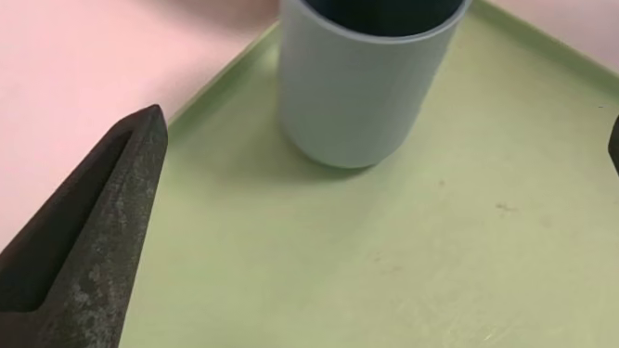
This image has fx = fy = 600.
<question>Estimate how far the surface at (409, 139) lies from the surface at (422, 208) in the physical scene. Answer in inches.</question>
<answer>It comes to 1.6 inches.</answer>
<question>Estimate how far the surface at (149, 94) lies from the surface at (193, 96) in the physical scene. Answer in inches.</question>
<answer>It comes to 1.1 inches.</answer>
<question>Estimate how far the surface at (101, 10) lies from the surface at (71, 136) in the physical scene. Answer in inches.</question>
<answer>It comes to 3.3 inches.</answer>
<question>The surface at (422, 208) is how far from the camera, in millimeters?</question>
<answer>The depth is 287 millimeters.</answer>
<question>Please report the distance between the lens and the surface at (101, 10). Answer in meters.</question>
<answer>Depth: 0.337 meters.</answer>
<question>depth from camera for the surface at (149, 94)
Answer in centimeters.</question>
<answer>Somewhere near 31.2 centimeters.</answer>
